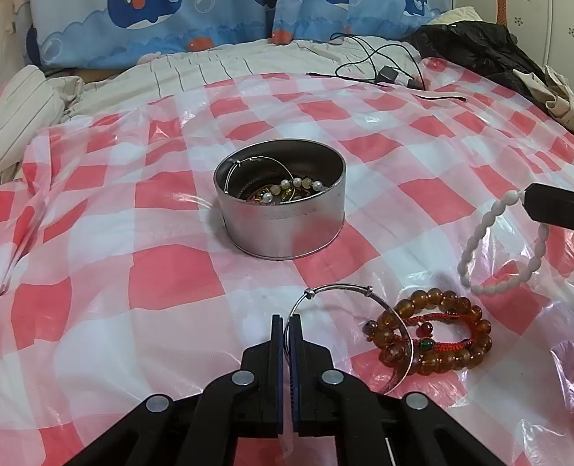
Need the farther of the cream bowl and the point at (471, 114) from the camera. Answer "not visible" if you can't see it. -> not visible
Tell me which of the round metal tin and the point at (260, 150) is more distant from the lens. Answer "not visible" if you can't see it. -> The point at (260, 150).
From this vantage point, how far off is the point at (79, 196)? (in centimeters) -> 24.1 centimeters.
